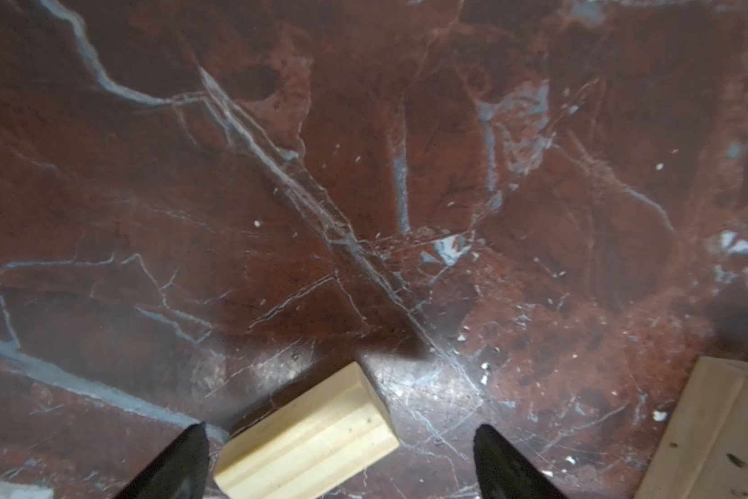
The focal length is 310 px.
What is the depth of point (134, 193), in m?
0.094
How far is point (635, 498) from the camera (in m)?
0.144
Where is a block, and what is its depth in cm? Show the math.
Pixel: (329, 433)
Endpoints: (229, 497), (381, 401)
Size in pixels = sqrt((381 - 229)**2 + (497 - 401)**2) = 180 px
Physical size ~ 6.2 cm
Depth = focal length * physical size / size in pixels = 310 * 6.2 / 180 = 10.7 cm
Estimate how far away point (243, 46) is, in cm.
8.7
